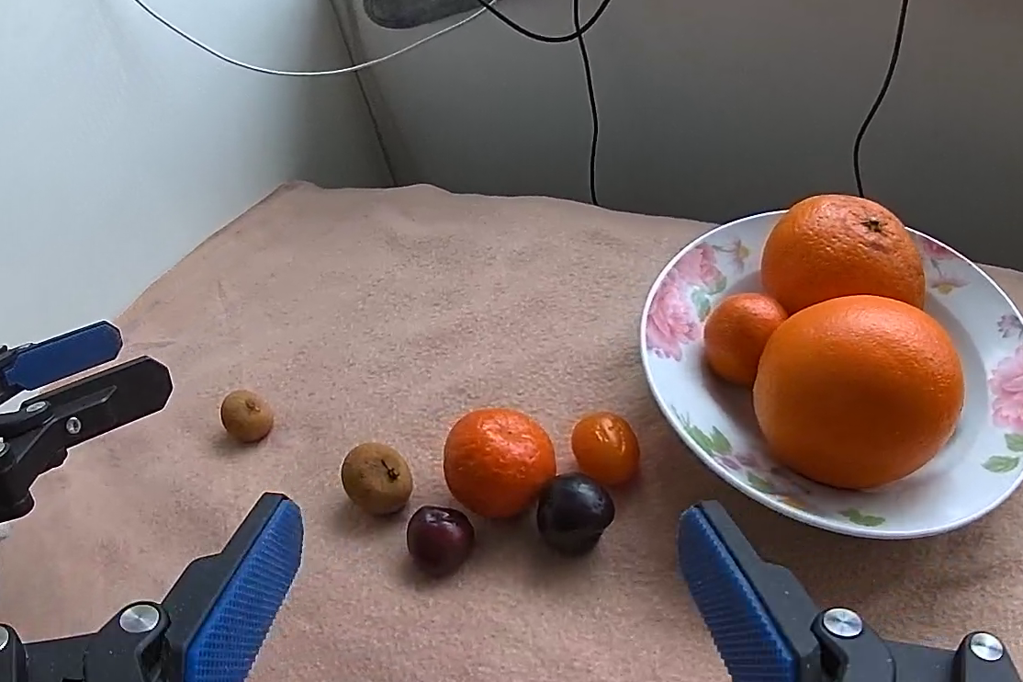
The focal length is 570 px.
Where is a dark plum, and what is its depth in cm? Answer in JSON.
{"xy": [575, 512], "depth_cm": 17.5}
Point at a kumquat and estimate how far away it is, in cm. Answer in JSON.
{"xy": [604, 448], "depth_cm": 19.5}
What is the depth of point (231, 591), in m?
0.08
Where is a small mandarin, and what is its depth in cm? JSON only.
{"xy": [742, 337], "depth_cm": 19.4}
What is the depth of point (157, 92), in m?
0.37
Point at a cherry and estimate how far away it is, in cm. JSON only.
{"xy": [439, 535], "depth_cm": 18.7}
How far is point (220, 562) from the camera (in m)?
0.09
